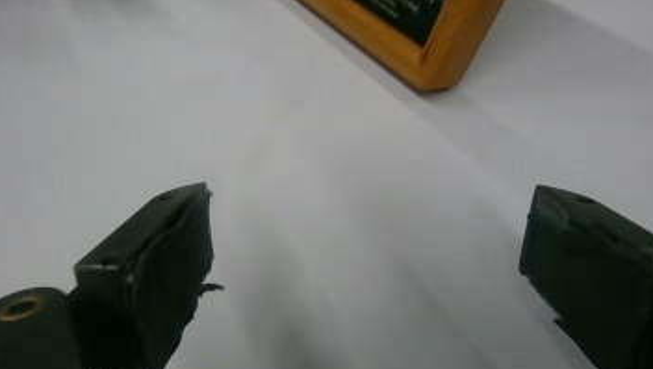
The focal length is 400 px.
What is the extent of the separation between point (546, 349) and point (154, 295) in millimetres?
111

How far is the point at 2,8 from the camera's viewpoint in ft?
0.817

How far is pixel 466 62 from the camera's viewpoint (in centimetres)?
17.1

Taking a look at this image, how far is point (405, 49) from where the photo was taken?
17.6cm

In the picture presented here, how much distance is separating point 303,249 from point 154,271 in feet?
0.251

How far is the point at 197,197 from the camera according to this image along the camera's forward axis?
0.286 feet

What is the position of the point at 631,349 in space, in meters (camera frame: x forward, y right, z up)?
(0.067, 0.051, -0.028)

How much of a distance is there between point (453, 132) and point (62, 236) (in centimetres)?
16.0

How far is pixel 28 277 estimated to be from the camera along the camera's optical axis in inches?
5.53

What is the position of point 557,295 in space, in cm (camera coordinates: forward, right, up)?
(8.4, 4.8, -2.3)

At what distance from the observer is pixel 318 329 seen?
0.126 metres

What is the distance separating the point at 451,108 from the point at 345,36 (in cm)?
7.3

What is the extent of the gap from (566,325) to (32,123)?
222 millimetres

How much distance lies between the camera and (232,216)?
0.497ft

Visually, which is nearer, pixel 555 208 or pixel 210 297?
pixel 555 208

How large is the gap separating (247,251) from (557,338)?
10.2 cm

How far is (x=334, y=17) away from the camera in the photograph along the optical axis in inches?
8.06

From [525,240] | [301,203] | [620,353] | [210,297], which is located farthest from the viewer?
[301,203]

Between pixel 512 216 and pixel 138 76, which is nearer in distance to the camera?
pixel 512 216

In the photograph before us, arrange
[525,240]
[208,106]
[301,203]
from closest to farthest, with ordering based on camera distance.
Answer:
[525,240] < [301,203] < [208,106]

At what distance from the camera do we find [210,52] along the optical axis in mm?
212

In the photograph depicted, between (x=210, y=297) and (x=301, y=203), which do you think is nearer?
(x=210, y=297)

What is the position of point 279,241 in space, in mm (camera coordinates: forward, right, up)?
(144, -17, -21)
